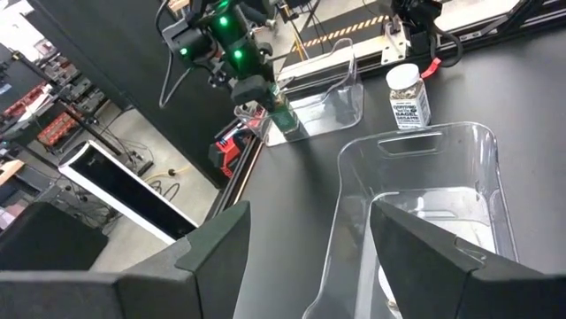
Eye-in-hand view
d(the spot at pixel (x=328, y=181), the spot at pixel (x=85, y=122)) (m) ... 3.31
d(the spot at pixel (x=389, y=28), the spot at pixel (x=57, y=224)) (m) ... 2.50
d(the spot at pixel (x=17, y=187), the spot at pixel (x=395, y=71)) (m) ... 2.89
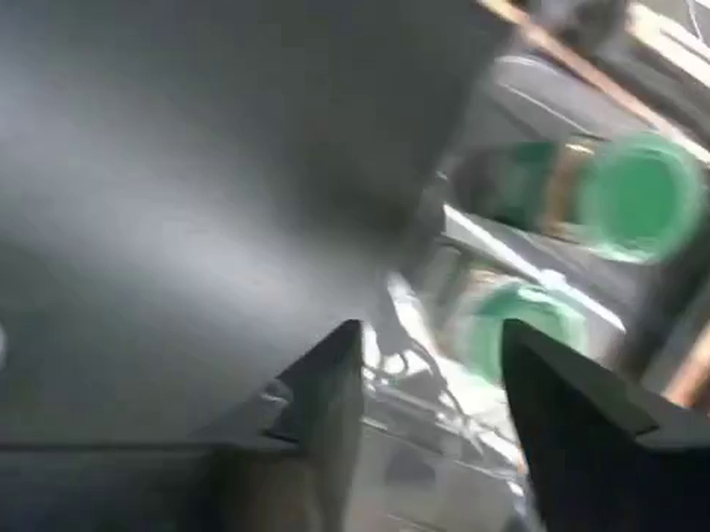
d(the spot at pixel (x=491, y=55), the spot at pixel (x=296, y=158)) (m) ... 0.12
d(the spot at pixel (x=311, y=260), the spot at pixel (x=28, y=53)) (m) ... 0.17
d(the spot at pixel (x=431, y=31), the spot at pixel (x=453, y=421)) (m) ... 0.22
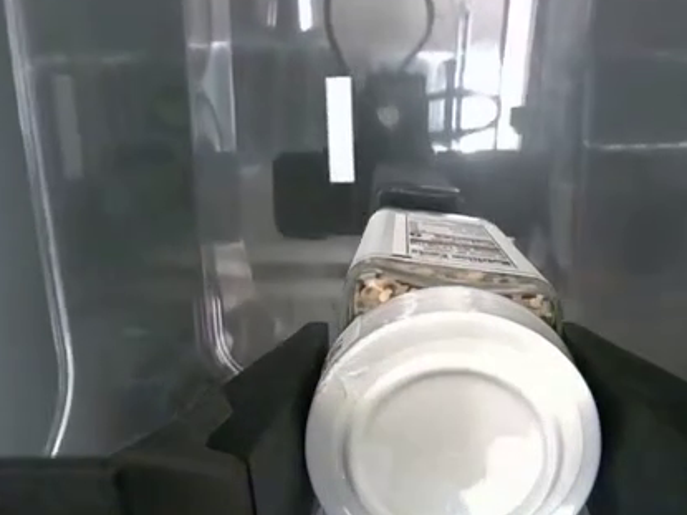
d(the spot at pixel (x=598, y=323), the spot at pixel (x=257, y=159)) (m) ... 0.15
d(the spot at pixel (x=560, y=86), the spot at pixel (x=65, y=399)) (m) ... 0.24
d(the spot at pixel (x=575, y=19), the spot at pixel (x=166, y=292)) (m) ... 0.19
